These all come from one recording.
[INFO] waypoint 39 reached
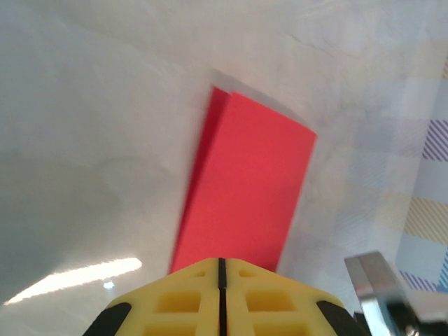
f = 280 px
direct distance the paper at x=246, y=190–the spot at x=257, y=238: 3.7 centimeters
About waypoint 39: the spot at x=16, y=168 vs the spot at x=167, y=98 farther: the spot at x=167, y=98
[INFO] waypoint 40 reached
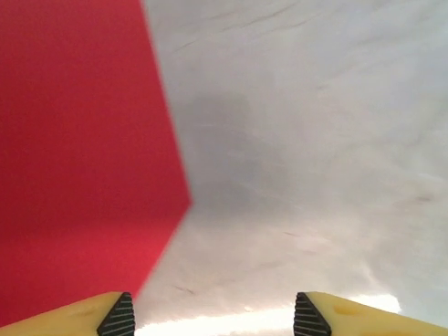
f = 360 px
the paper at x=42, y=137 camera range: 13.0 centimeters
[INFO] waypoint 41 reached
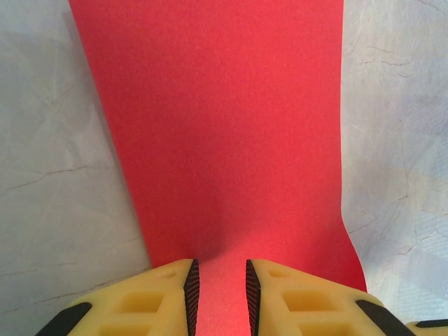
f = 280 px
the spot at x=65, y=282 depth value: 7.3 centimeters
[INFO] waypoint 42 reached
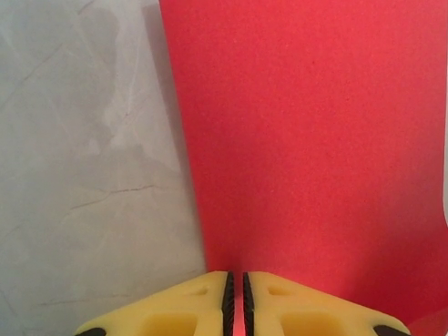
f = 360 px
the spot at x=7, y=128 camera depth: 6.5 centimeters
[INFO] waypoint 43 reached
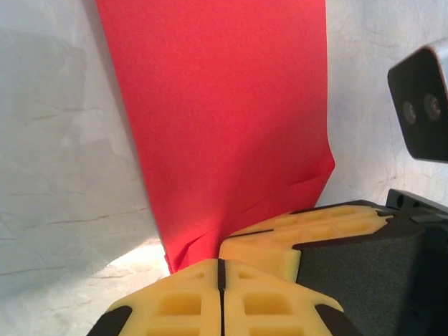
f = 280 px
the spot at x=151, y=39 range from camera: 8.6 centimeters
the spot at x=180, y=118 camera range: 9.8 centimeters
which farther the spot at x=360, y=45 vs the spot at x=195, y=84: the spot at x=360, y=45
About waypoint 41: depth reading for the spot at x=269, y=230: 11.3 centimeters
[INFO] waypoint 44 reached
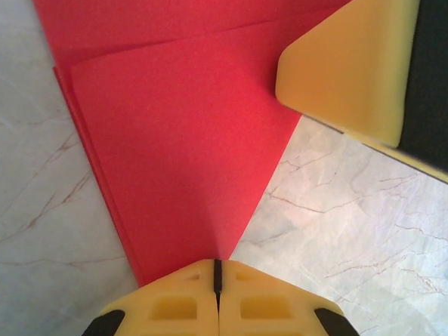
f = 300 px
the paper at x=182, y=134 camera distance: 7.8 centimeters
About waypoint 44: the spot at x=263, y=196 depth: 9.9 centimeters
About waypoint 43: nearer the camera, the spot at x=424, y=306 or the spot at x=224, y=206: the spot at x=424, y=306
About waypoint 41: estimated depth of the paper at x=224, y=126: 9.0 centimeters
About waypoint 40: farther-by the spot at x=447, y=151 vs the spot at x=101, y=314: 6.2 centimeters
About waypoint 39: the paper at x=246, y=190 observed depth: 15.1 centimeters
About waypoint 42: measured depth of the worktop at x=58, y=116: 6.9 centimeters
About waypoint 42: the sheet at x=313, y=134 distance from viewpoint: 9.6 centimeters
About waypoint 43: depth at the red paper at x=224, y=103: 10.6 centimeters
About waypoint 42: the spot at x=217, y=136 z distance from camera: 8.3 centimeters
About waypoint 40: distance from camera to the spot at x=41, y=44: 12.6 centimeters
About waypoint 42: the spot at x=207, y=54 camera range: 7.6 centimeters
